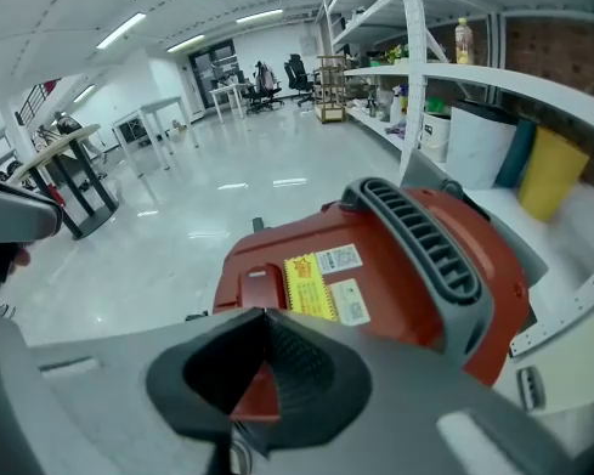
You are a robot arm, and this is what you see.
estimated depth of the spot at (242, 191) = 107.5cm
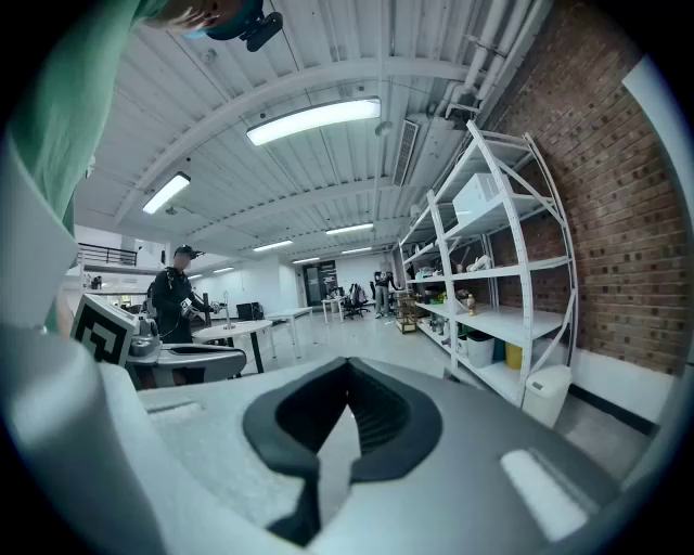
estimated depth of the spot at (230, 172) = 182.1cm
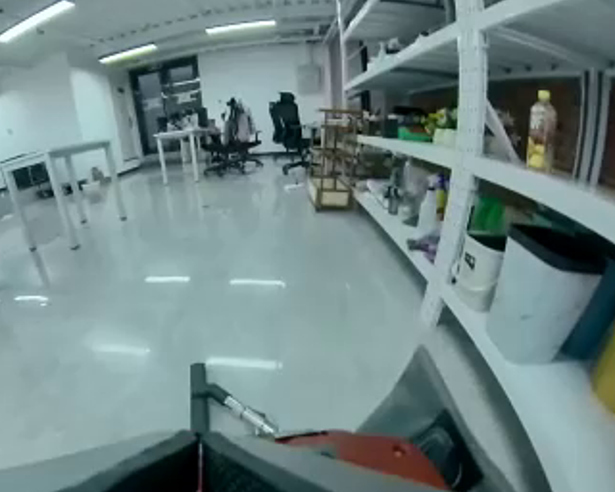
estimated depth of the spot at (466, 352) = 100.0cm
